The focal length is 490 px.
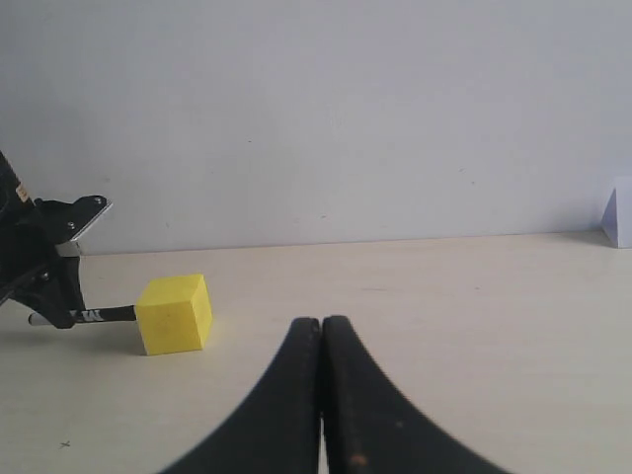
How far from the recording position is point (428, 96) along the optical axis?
2.061 feet

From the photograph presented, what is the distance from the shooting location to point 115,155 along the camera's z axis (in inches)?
27.27

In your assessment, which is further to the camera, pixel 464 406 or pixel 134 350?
pixel 134 350

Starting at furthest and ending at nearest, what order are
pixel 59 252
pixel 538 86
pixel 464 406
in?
pixel 538 86 > pixel 59 252 > pixel 464 406

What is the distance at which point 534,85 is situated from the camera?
2.013ft

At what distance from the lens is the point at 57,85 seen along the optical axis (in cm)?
66.8

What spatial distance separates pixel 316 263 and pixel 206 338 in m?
0.198

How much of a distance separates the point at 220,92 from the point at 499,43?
1.173 ft

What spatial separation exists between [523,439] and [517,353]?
10.0 centimetres

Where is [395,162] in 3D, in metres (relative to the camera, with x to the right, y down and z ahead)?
(0.110, -0.075, 0.661)

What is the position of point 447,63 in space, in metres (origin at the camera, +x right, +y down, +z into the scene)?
(0.167, -0.193, 0.613)

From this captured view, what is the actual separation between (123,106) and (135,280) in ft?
0.782

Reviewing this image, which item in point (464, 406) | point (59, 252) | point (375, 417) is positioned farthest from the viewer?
point (59, 252)

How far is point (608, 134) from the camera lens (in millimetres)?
626

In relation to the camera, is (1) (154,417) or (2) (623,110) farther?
(2) (623,110)

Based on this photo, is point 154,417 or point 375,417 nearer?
point 375,417

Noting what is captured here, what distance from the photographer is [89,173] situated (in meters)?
0.704

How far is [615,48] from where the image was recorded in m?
0.592

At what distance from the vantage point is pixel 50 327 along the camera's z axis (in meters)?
0.554

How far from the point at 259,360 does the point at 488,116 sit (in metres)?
0.419

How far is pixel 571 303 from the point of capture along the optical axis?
0.498 meters

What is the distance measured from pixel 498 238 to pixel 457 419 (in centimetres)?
35.5

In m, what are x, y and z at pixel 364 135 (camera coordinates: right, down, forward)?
(0.067, -0.110, 0.654)
